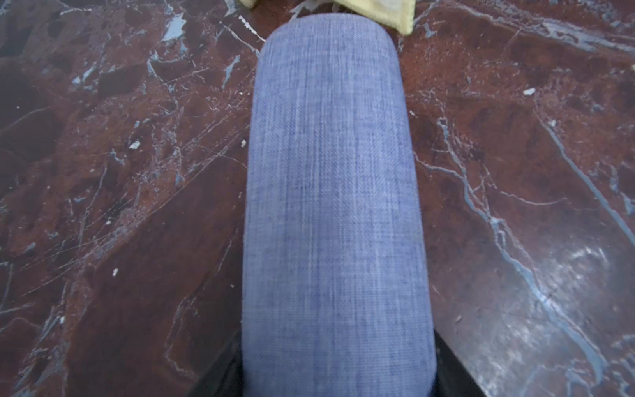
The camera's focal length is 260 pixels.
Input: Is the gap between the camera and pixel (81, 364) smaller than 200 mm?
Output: yes
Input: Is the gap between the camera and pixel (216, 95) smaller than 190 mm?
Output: yes
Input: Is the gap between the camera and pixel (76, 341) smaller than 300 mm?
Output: yes
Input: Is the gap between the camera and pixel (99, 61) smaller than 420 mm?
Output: yes
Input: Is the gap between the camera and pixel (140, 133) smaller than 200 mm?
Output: yes
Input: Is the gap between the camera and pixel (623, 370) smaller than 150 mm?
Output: yes
